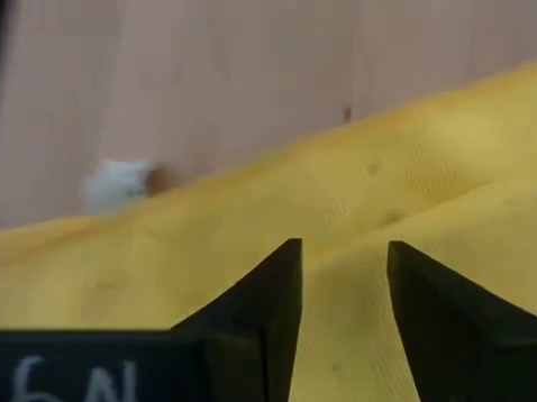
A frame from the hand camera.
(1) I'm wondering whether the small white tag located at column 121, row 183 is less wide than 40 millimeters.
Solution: yes
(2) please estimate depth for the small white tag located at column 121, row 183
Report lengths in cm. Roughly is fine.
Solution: I'd say 14 centimeters.
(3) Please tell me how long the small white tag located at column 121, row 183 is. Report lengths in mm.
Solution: Around 26 millimeters, longest side.
